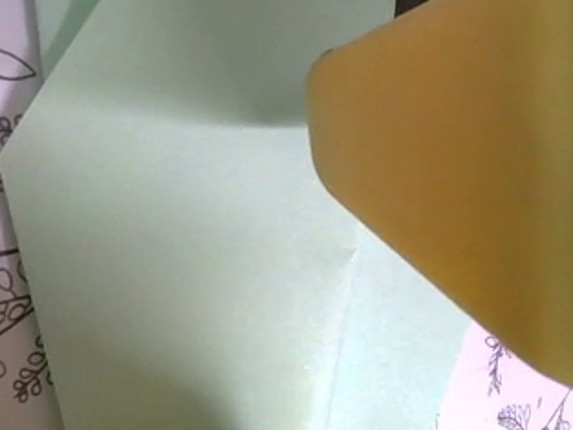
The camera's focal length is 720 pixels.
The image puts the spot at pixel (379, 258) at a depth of 0.12 meters.
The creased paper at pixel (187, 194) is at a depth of 0.09 meters.
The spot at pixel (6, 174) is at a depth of 0.08 meters.
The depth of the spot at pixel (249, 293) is 0.10 meters.
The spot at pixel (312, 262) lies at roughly 0.10 meters from the camera.
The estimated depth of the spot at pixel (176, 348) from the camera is 0.09 meters.
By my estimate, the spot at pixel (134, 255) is 0.09 meters from the camera.
